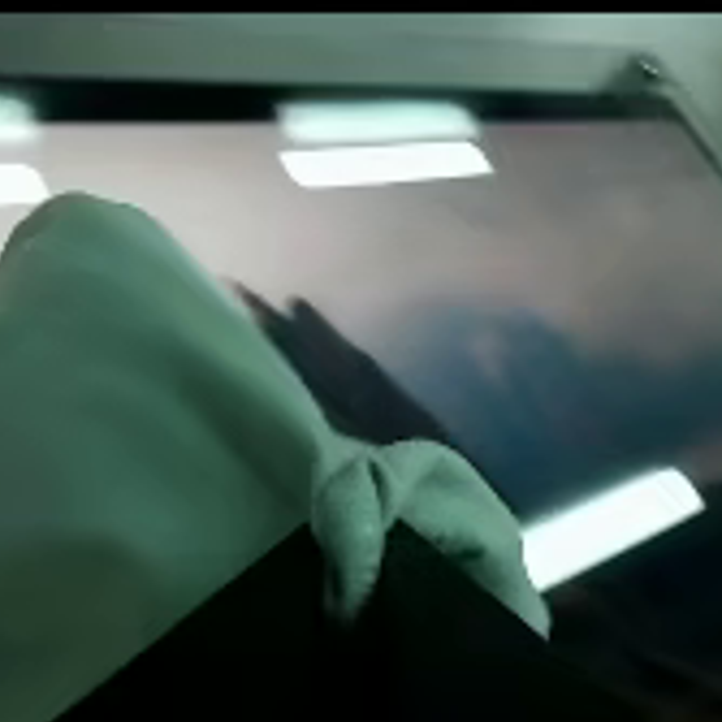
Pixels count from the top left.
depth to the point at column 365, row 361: 0.721 meters.
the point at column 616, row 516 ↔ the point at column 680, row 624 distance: 0.086 meters.
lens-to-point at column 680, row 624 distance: 0.721 meters.
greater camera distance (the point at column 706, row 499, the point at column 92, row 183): The point at column 706, row 499.
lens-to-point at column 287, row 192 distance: 0.788 meters.
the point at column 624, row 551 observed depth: 0.736 meters.
